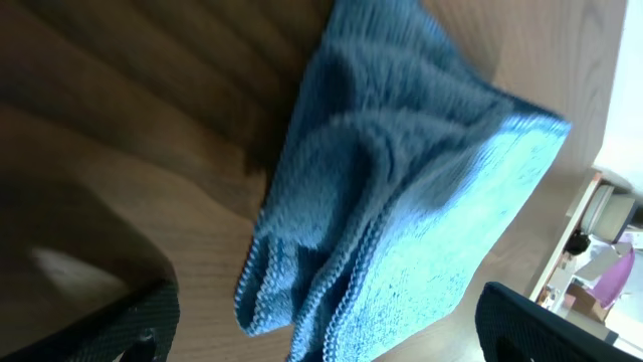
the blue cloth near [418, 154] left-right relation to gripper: Right.
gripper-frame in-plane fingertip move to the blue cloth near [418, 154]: Right: 1.1 in and up: 1.5 in.
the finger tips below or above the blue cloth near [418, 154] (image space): Below.
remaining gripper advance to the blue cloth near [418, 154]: 0.6 in.
